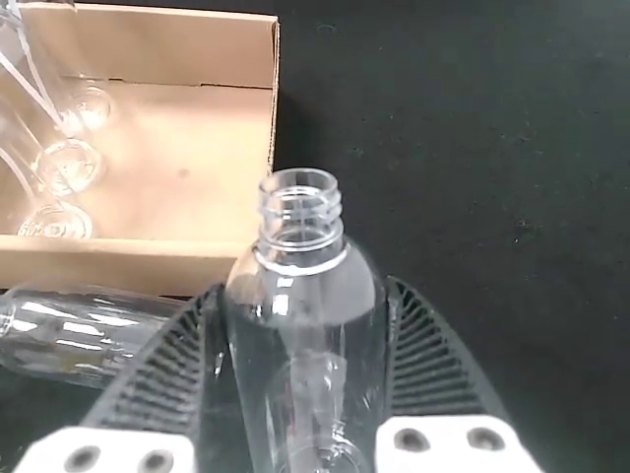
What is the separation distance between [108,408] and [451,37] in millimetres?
315

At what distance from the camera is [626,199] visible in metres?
0.256

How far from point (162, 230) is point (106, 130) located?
77mm

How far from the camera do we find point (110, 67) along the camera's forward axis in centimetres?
28.0

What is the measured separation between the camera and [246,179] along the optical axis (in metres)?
0.256

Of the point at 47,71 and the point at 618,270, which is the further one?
the point at 47,71

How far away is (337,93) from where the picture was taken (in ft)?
0.947

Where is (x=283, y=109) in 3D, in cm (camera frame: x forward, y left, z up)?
(28.1, 1.7, 7.7)

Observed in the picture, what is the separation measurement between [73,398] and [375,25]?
0.965 ft

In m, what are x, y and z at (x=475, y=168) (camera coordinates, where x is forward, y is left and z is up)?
(0.263, -0.098, 0.037)

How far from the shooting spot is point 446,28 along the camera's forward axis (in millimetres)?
318

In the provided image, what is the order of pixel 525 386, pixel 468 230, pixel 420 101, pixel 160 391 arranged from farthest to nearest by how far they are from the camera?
1. pixel 420 101
2. pixel 468 230
3. pixel 525 386
4. pixel 160 391

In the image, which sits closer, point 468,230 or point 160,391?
point 160,391

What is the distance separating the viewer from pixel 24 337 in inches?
7.41

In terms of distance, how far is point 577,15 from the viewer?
327mm

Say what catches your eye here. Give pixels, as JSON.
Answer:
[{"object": "upright open bottle", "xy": [301, 335]}]

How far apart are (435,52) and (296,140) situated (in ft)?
0.398

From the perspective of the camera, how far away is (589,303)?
0.228m
